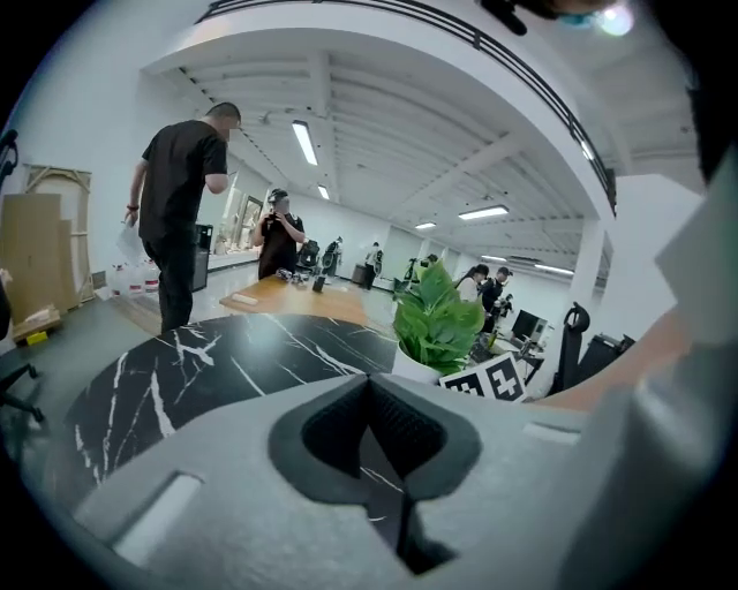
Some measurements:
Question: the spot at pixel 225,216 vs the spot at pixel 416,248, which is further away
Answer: The spot at pixel 416,248.

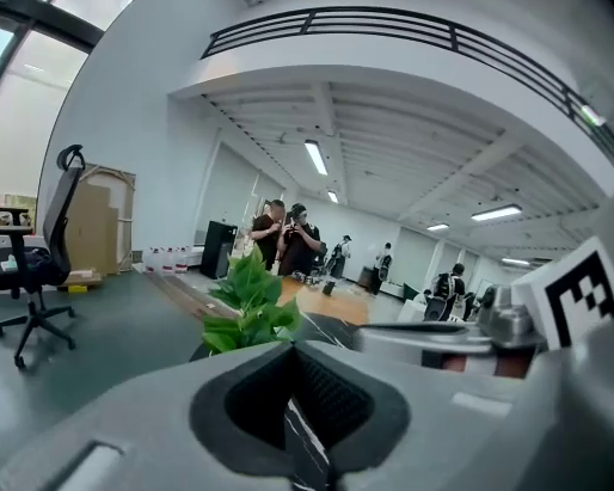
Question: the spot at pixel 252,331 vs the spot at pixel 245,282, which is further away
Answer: The spot at pixel 245,282.

